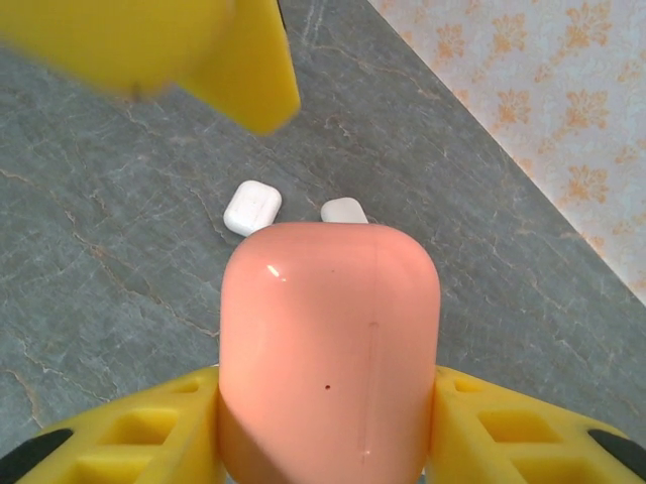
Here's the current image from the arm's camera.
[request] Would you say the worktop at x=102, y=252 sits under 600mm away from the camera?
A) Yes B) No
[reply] A
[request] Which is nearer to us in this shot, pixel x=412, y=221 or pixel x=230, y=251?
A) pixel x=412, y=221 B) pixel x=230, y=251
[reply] B
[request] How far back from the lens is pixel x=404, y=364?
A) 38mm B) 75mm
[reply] B
